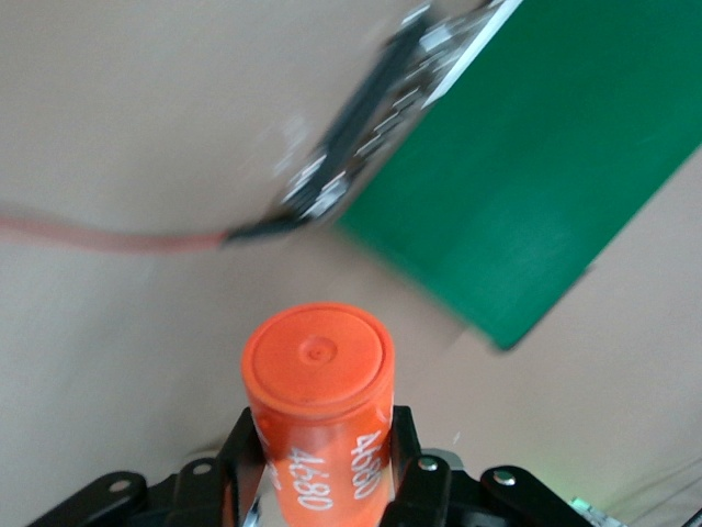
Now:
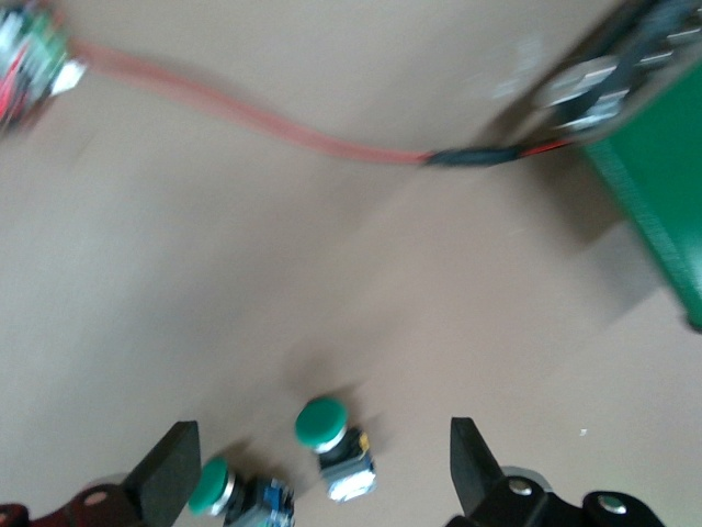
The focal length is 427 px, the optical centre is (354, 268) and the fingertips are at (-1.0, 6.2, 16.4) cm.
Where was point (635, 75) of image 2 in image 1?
[353, 161]
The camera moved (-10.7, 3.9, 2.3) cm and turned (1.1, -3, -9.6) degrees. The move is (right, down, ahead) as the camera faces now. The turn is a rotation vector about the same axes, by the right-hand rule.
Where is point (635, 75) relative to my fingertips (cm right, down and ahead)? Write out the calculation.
Same point in image 1: (353, 161)
Lens distortion: small
With the camera's turn undone = (353, 161) rotated by (-1.1, 3, 9.6) degrees = (392, 173)
Disparity in x = 392 − 635 = -243 px
Pixels from centre = 392 − 354 = 38 px
Depth = (focal length × move right − pixels from centre × move ahead) ÷ disparity = (427 × (-10.7) − 38 × 2.3) ÷ (-243) = (-4568.9 − 87.4) ÷ (-243) = -4656.3 ÷ (-243) = 19.2 cm
Right of the camera ≈ 12.8 cm
Down from the camera ≈ -8.8 cm
Offset = (right, down, depth) − fingertips = (12.8, -8.8, 19.2) − (-1.0, 6.2, 16.4) = (13.8, -15.0, 2.8) cm
Would the fingertips close on that exact spot? no
